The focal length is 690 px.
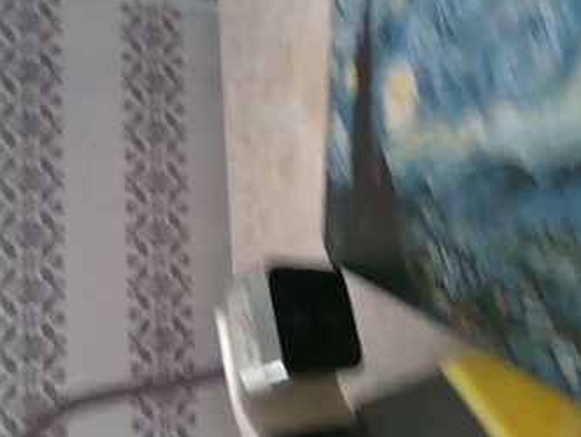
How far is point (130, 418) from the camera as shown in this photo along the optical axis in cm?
75.1

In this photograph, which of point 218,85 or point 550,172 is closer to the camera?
point 550,172

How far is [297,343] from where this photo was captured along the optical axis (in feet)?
0.764

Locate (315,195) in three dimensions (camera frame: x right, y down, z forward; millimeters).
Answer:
(19, -16, 500)

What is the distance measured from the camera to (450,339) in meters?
0.318

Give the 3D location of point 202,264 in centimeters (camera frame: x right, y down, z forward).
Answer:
(-9.8, 5.3, 81.1)

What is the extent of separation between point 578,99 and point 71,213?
717 millimetres

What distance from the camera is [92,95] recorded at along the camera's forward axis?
2.679ft

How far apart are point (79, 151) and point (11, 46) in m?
0.134

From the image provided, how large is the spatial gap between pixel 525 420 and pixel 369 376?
0.806ft

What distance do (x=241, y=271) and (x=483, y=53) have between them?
0.576 m

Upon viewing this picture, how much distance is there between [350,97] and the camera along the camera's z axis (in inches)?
9.40

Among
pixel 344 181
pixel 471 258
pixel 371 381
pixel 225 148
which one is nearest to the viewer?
pixel 471 258

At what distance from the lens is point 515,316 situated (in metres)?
0.150

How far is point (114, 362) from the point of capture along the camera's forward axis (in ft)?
2.501

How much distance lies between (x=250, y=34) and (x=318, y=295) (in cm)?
48.2

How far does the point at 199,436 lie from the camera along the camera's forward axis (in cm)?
76.5

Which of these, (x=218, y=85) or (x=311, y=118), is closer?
(x=311, y=118)

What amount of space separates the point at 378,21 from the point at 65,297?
2.051 ft

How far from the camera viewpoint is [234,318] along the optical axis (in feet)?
0.804

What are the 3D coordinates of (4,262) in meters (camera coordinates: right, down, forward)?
(-0.294, 0.047, 0.754)

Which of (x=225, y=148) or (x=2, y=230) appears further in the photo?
(x=225, y=148)

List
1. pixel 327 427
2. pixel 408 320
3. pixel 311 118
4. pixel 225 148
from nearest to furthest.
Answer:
pixel 327 427, pixel 408 320, pixel 311 118, pixel 225 148
